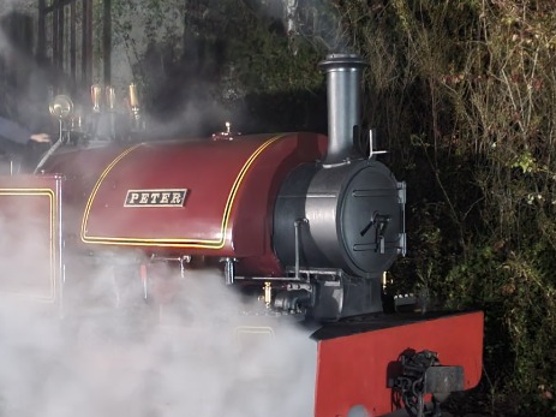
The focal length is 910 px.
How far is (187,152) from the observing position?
20.3 feet

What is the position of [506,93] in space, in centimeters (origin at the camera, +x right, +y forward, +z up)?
(199, 790, 101)

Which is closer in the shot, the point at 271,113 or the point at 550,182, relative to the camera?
the point at 550,182

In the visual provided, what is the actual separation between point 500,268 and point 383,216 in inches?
103

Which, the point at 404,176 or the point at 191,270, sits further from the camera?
the point at 404,176

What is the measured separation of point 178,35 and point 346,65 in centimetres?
745

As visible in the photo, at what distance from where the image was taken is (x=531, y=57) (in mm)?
7609

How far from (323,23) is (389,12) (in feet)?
4.22

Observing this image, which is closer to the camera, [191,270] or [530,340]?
[191,270]

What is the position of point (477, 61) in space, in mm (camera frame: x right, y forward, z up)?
(1812, 8231, 1330)

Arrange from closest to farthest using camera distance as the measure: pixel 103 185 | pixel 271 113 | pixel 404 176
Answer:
1. pixel 103 185
2. pixel 404 176
3. pixel 271 113

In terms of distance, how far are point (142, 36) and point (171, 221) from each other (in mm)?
7049

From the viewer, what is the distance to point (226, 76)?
12.2m

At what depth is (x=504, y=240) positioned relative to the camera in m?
7.96

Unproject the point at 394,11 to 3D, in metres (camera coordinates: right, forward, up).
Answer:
(1.25, 9.74, 2.11)

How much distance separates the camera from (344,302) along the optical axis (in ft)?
18.4

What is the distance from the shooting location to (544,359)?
754 cm

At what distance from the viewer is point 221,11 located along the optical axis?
12482 mm

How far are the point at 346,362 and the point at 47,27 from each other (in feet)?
28.3

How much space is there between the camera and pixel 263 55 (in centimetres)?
1169

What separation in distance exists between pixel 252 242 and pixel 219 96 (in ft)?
22.8

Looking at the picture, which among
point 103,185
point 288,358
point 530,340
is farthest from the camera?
point 530,340

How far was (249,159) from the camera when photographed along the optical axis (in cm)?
568
